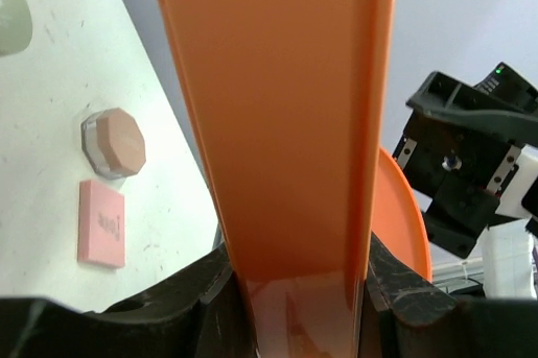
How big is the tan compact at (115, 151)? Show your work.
True size ≈ 6.6 cm
Opposite edges: (105, 111), (122, 178)
Size in the image = sqrt((122 - 105)^2 + (178 - 111)^2) = 69 px
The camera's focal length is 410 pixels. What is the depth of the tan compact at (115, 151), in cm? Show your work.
Distance from the camera = focal length * true size / size in the image = 410 * 6.6 / 69 = 39.2 cm
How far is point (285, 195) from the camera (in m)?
0.08
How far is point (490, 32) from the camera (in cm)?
65.0
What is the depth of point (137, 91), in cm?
51.3
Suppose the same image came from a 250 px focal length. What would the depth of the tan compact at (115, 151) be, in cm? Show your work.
Distance from the camera = focal length * true size / size in the image = 250 * 6.6 / 69 = 23.9 cm
